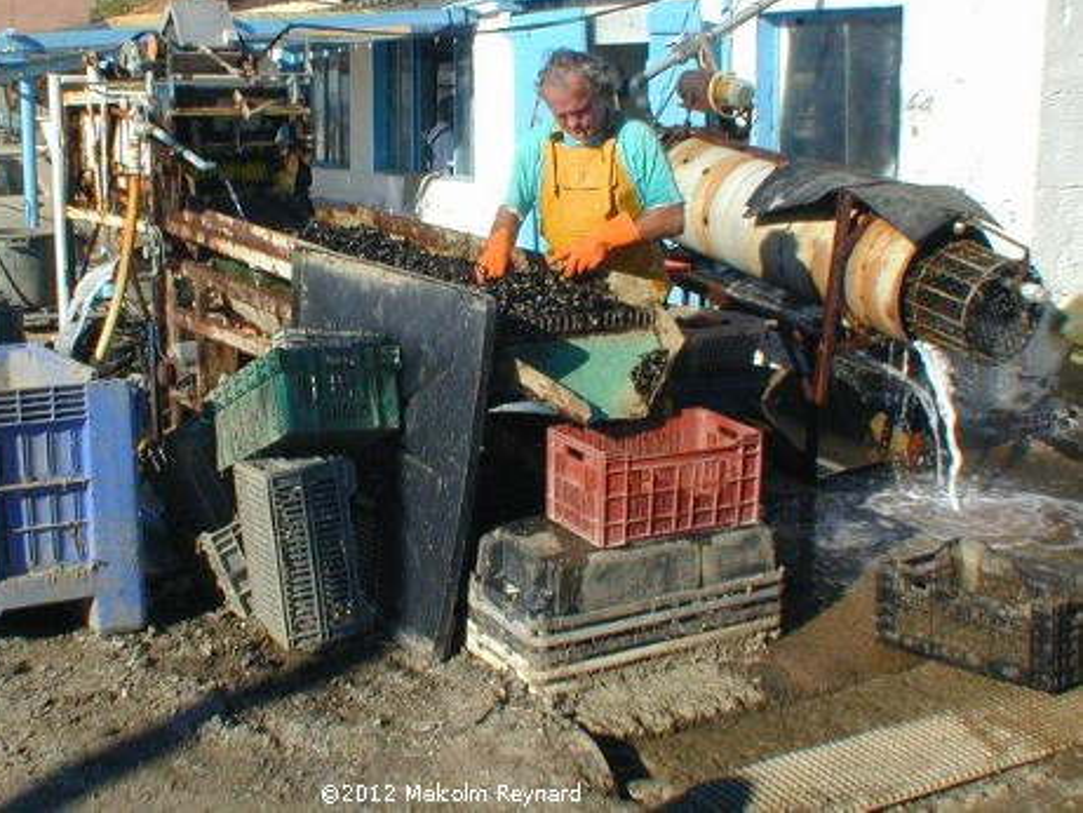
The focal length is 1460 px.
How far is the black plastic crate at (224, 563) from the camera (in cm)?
541.4
